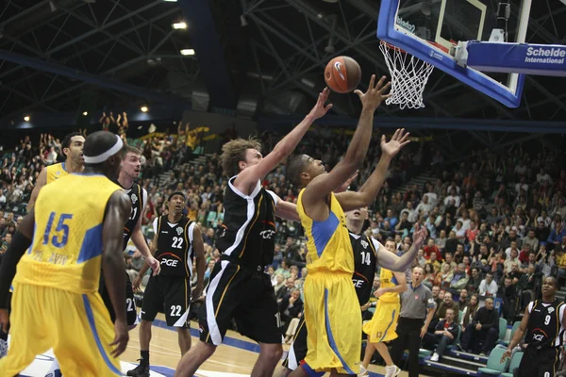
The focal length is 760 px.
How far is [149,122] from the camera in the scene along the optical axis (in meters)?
35.0

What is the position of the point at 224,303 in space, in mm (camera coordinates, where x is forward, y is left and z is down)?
(6125, 477, 934)

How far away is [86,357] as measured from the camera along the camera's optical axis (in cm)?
429

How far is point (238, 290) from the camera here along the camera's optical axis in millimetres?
6176

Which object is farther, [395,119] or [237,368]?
[395,119]

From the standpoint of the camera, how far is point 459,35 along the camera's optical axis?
1010 cm

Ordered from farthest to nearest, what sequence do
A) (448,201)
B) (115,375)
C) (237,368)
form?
(448,201) → (237,368) → (115,375)

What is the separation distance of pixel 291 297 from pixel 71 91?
24241mm

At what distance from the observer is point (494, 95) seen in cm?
1041

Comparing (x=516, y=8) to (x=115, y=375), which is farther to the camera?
(x=516, y=8)

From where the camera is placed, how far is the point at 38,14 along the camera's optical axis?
28.2 m

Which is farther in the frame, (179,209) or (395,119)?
(395,119)

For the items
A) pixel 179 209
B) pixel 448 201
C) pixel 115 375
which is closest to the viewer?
pixel 115 375

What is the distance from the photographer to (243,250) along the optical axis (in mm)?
6246

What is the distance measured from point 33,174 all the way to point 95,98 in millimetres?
7555

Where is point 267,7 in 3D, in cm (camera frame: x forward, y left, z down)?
(2494, 51, -598)

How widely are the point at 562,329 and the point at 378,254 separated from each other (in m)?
3.49

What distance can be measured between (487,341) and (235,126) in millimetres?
18141

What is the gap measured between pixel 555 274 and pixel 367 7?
9.32m

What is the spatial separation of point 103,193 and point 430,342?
1013cm

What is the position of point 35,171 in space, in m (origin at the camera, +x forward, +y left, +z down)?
(29.42, 9.62, -0.68)

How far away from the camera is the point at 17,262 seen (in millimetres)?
4711

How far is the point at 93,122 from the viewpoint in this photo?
35.3 meters
